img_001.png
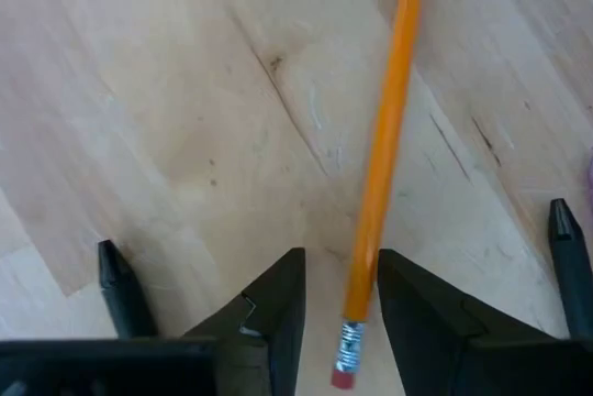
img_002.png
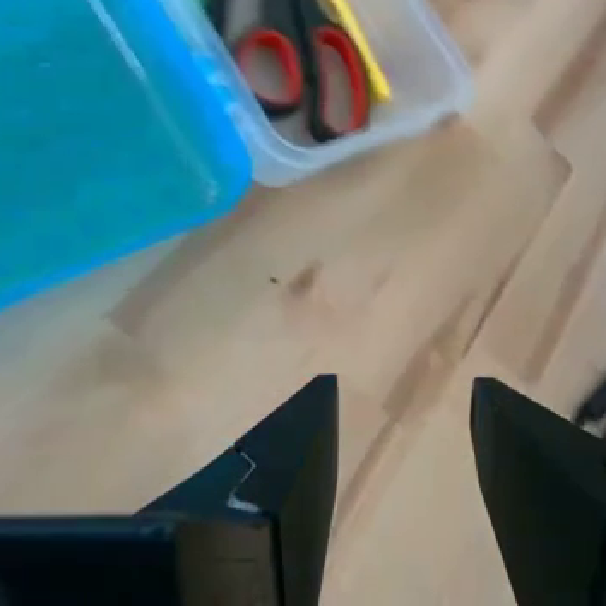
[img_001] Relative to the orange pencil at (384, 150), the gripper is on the left.
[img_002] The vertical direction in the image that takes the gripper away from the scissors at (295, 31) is down.
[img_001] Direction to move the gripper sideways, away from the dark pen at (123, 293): right.
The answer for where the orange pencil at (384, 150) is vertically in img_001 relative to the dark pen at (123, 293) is up.
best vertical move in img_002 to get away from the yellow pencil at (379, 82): down
